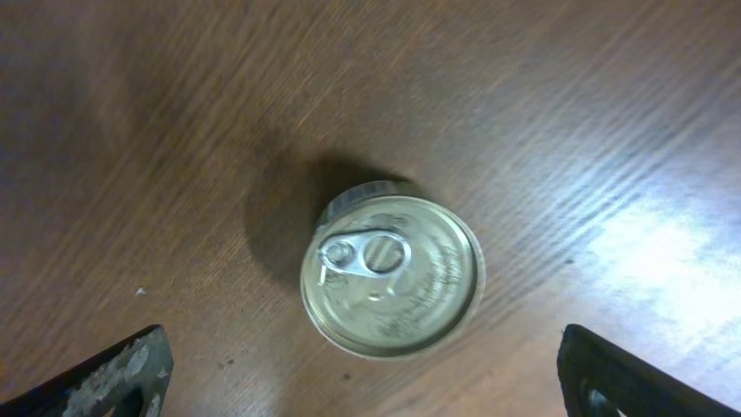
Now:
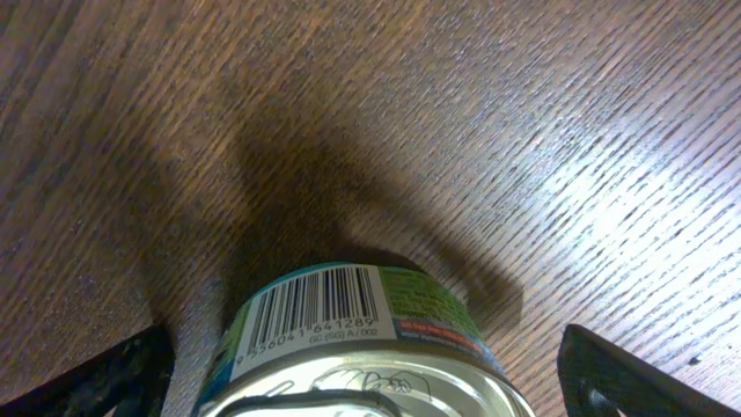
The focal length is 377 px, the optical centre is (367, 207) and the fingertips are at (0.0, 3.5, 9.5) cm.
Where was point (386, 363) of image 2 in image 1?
[394, 209]
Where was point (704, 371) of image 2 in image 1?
[577, 269]
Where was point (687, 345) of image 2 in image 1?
[563, 250]
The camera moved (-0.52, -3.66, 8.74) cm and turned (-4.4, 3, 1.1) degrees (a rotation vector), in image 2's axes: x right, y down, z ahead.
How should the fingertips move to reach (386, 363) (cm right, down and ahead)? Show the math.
Match in image 1: (394, 209)
Lens distortion: small
Without the rotation = (394, 209) rotated by (4.4, -3, -1.1) degrees = (374, 180)
Shift in y = 180 - 363 = -183 px
Pixels from centre = 180 - 207 = -27 px
Depth = (focal length * move down - pixels from centre * move ahead) / shift = (377 * (-3.66) - (-27) * 8.74) / (-183) = (-1379.82 - (-235.98)) / (-183) = -1143.84 / (-183) = 6.3 cm
Right of the camera = (x - centre x) * depth / focal length = (386 - 367) * 6.3 / 377 = 0.3 cm
Down from the camera = (y - centre y) * depth / focal length = (363 - 207) * 6.3 / 377 = 2.6 cm
Offset = (right, down, depth) - fingertips = (0.3, 2.6, 6.3) - (0.0, 3.5, 9.5) = (0.3, -0.9, -3.2) cm
Between the fingers? no
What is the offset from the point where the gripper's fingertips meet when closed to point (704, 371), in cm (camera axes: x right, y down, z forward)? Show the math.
Match in image 1: (577, 269)
Lens distortion: small
Without the rotation = (577, 269) rotated by (4.4, -3, -1.1) degrees = (551, 235)
Shift in x = 551 - 704 = -153 px
Pixels from centre = 551 - 367 = 184 px
Depth = (focal length * move right - pixels from centre * move ahead) / shift = (377 * (-0.52) - 184 * 8.74) / (-153) = (-196.04 - 1608.16) / (-153) = -1804.2 / (-153) = 11.8 cm
Right of the camera ≈ 10.7 cm
Down from the camera ≈ 5.2 cm
Offset = (right, down, depth) - fingertips = (10.7, 5.2, 11.8) - (0.0, 3.5, 9.5) = (10.7, 1.7, 2.3) cm
Between the fingers? no
